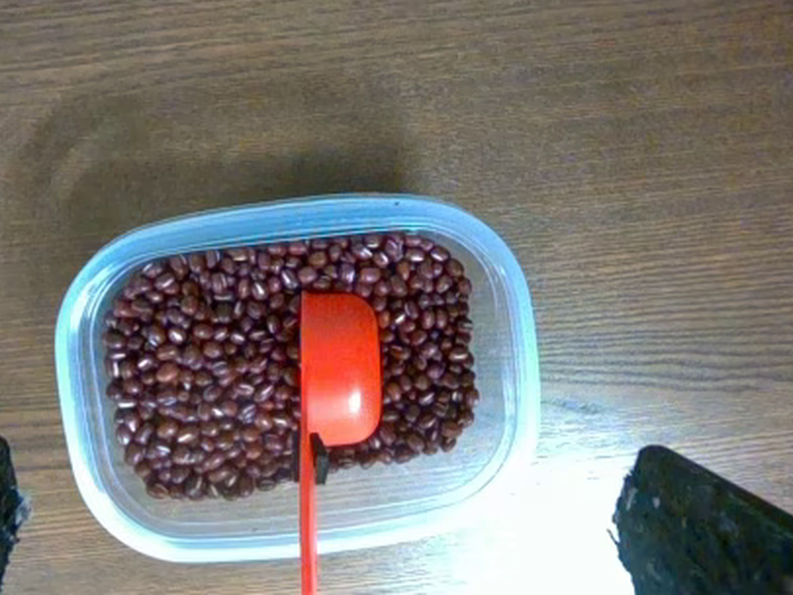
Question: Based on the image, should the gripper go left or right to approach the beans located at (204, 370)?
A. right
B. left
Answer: B.

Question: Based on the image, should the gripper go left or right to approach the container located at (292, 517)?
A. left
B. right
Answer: A.

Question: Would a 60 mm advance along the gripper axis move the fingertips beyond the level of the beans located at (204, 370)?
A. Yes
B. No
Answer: B.

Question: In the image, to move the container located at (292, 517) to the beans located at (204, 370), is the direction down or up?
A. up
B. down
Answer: A.

